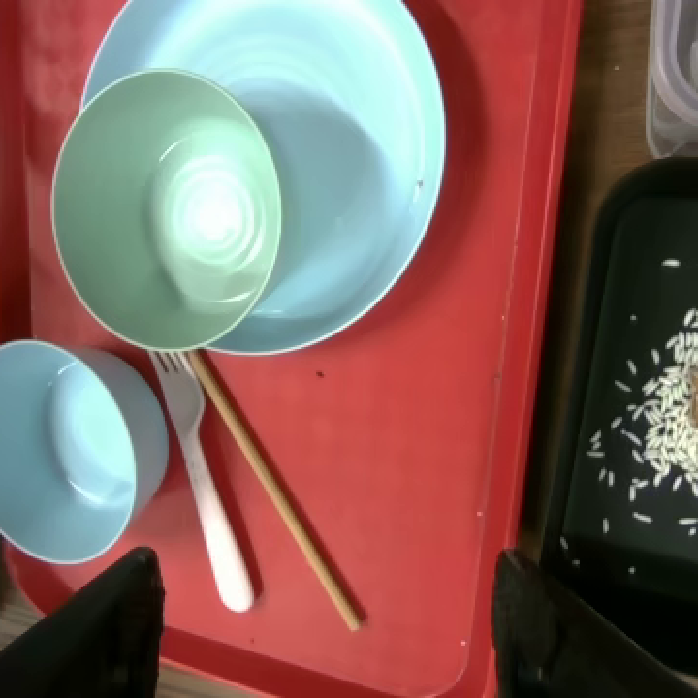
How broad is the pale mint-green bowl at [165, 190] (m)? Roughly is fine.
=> Around 0.10 metres, I'd say.
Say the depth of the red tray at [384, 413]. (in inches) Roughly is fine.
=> Maybe 12 inches.
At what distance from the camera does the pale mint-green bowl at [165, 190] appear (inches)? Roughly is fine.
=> Around 12 inches.
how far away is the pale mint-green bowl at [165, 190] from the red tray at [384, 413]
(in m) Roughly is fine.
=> About 0.16 metres.
